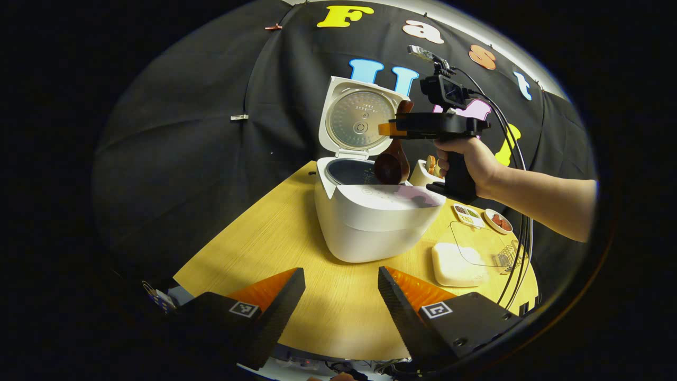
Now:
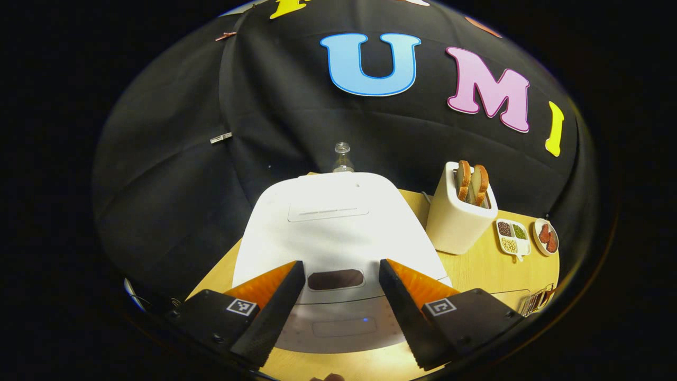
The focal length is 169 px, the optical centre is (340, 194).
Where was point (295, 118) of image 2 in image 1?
[312, 116]
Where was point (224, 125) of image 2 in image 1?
[243, 108]
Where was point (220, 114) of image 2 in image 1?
[245, 97]
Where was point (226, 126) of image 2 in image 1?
[244, 110]
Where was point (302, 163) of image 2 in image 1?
[304, 153]
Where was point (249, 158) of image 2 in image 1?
[257, 142]
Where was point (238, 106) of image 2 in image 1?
[263, 94]
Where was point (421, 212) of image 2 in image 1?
hidden
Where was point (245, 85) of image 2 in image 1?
[275, 80]
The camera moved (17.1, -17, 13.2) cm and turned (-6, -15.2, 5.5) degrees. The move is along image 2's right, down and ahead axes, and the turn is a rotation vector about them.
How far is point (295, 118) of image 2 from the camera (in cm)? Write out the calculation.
In image 1: (312, 116)
Lens distortion: too large to triangulate
Estimated depth ≈ 54.2 cm
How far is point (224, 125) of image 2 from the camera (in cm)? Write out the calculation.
In image 1: (243, 108)
Lens distortion: too large to triangulate
Estimated depth ≈ 57.2 cm
